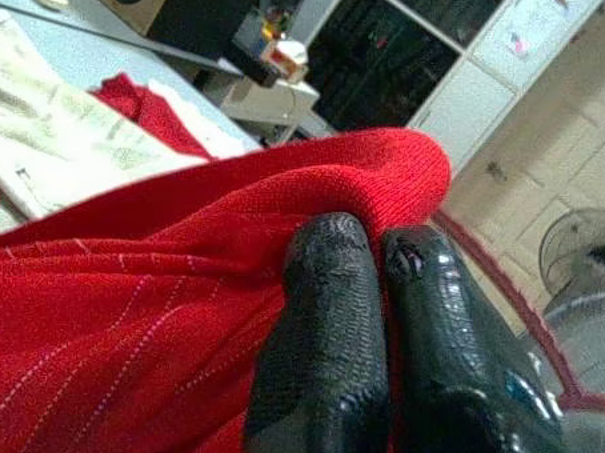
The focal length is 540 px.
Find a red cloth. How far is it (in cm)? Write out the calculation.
Location: (135, 101)
Endpoints: (104, 80), (203, 147)
Size in pixels = sqrt((203 - 104)**2 + (147 - 80)**2) = 120 px
True size ~ 14.4 cm
Distance from the camera = focal length * true size / size in pixels = 540 * 14.4 / 120 = 64.8 cm
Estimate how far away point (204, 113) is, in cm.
83.3
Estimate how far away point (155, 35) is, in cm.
94.3
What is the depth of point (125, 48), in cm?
84.1
